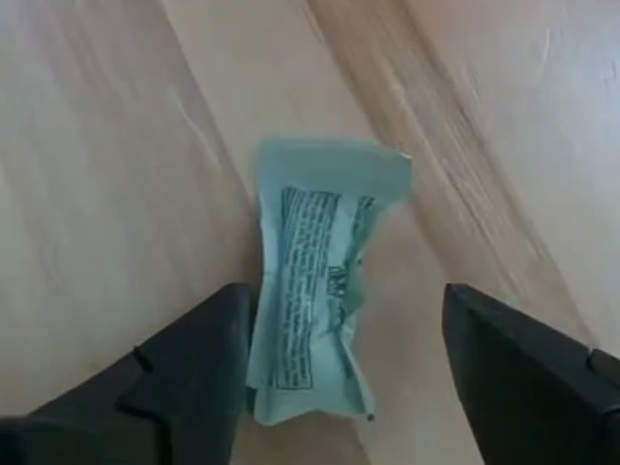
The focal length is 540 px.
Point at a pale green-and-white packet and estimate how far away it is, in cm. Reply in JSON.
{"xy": [331, 182], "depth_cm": 11.0}
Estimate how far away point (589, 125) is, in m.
0.128
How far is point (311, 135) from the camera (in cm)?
11.7
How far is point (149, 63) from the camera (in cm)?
11.4
